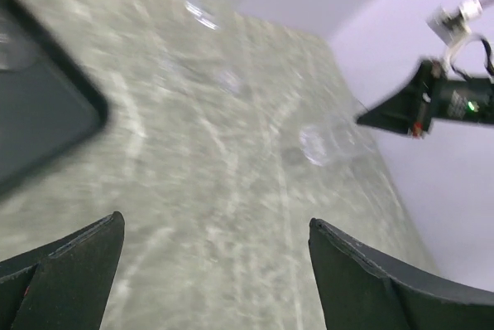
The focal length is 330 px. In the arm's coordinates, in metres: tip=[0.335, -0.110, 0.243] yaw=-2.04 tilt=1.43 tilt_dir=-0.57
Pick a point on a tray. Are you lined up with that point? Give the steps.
Tray: at (33, 106)
Where the gripper would land if lowered straight down: (91, 298)
Offset right in the picture ≈ -0.105 m
Offset up in the picture ≈ 0.187 m
Picture right, in the arm's axes = (cos(yaw), sin(yaw)) = (cos(-2.04), sin(-2.04)) = (-0.452, -0.892)
Picture up, in the arm's axes = (-sin(yaw), cos(yaw)) = (0.892, -0.452)
Move = offset right * picture right + offset up * picture up = -0.105 * (-0.452, -0.892) + 0.187 * (0.892, -0.452) = (0.214, 0.009) m
Target = tip + move = (0.335, -0.110) + (0.214, 0.009) = (0.549, -0.101) m
Length of the move = sqrt(0.214^2 + 0.009^2) = 0.214 m
Lined up (within 0.02 m)? 0.214 >= 0.02, so no
